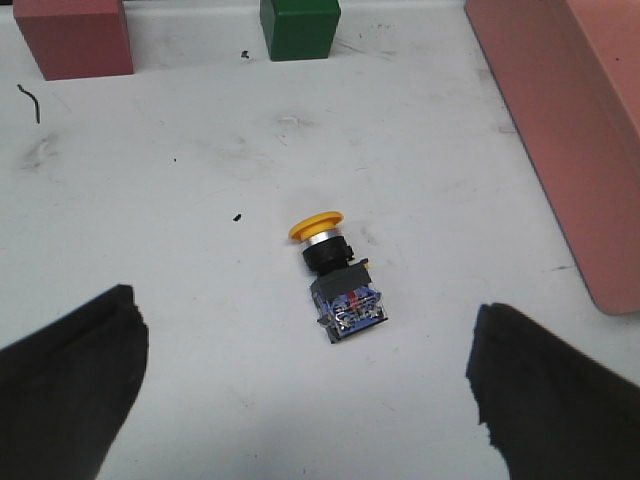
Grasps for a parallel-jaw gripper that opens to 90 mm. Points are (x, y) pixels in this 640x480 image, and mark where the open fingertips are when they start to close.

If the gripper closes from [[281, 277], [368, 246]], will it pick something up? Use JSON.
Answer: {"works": true}

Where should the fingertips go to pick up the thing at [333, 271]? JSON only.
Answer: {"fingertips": [[292, 295], [375, 265]]}

